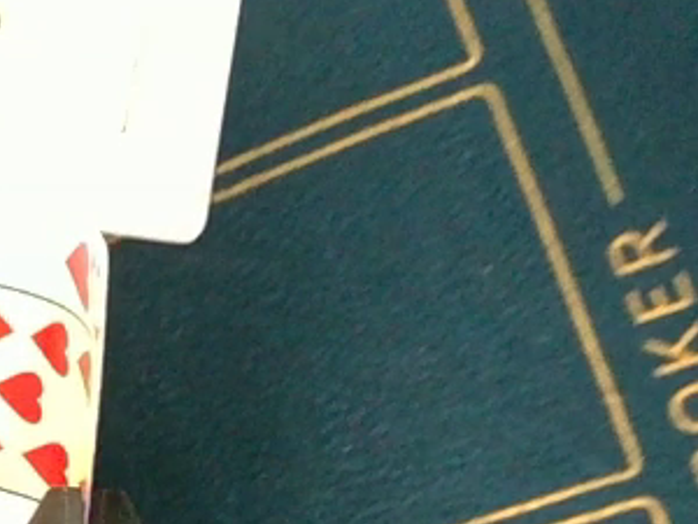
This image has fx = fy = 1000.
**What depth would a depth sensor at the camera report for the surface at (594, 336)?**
15.3 cm

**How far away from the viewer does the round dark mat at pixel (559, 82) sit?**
15.8 cm

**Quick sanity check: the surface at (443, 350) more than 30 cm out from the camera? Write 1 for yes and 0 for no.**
0

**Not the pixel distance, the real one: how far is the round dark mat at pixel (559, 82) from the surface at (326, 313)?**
4.6 cm

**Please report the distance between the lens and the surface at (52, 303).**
15.2 cm

